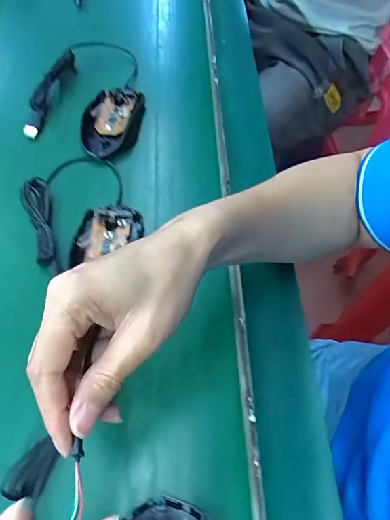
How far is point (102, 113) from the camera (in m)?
0.46
